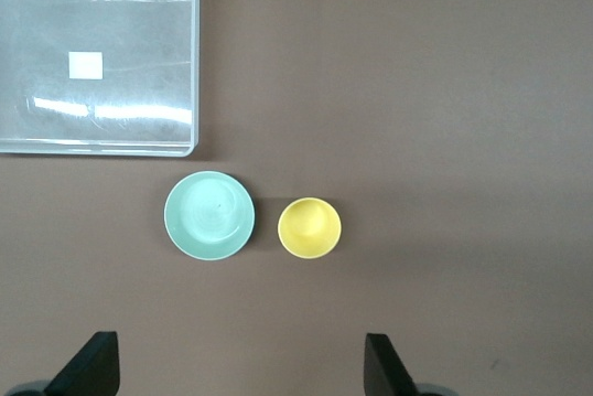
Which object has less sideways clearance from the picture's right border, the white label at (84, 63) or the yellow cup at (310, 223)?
the yellow cup
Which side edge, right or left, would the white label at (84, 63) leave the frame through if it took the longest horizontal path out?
right
